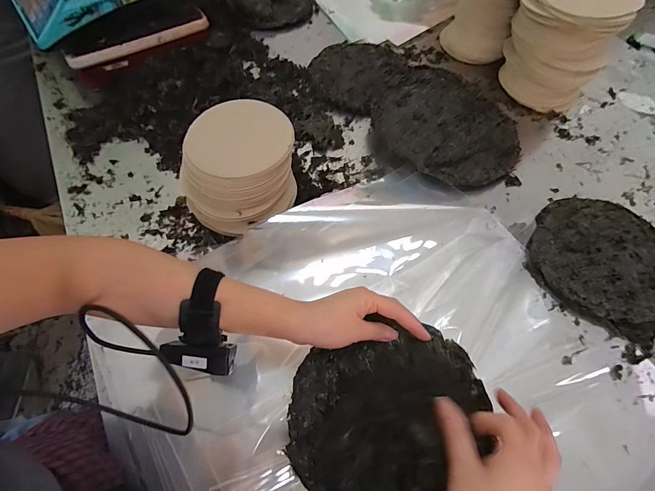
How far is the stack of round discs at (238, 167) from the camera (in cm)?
50.0
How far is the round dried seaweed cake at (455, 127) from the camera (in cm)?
60.5
